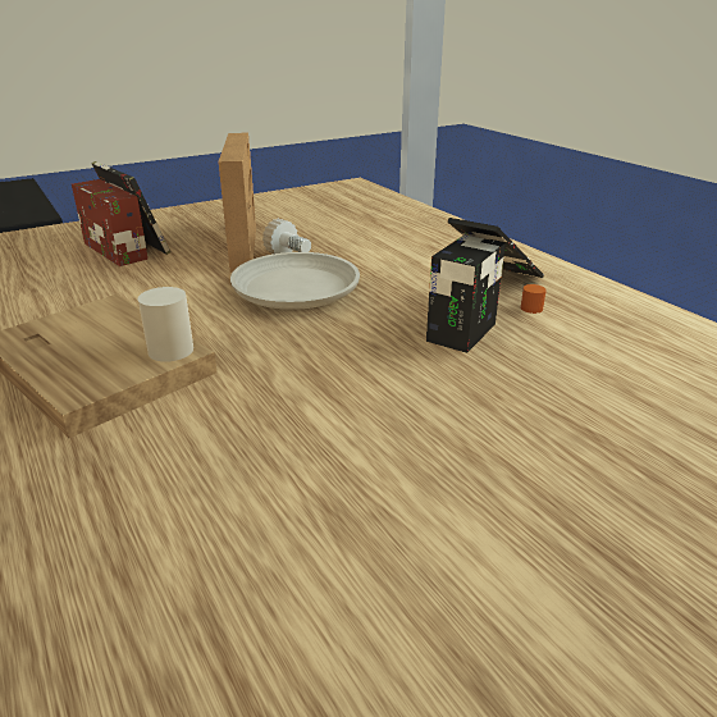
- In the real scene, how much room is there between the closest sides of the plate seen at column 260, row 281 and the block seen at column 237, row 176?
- 0.7 centimetres
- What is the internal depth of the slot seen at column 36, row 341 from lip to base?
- 0.4 centimetres
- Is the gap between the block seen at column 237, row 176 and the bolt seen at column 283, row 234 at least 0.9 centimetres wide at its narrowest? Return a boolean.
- true
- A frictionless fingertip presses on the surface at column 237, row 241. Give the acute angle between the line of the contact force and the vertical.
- 90 degrees
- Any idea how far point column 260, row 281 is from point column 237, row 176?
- 12.7 centimetres
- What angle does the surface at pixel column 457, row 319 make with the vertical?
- 0 degrees
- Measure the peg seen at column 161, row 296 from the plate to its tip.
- 5.6 centimetres
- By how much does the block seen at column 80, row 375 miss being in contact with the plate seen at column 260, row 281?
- 10.3 centimetres
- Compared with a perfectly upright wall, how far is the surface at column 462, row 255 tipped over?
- 90 degrees
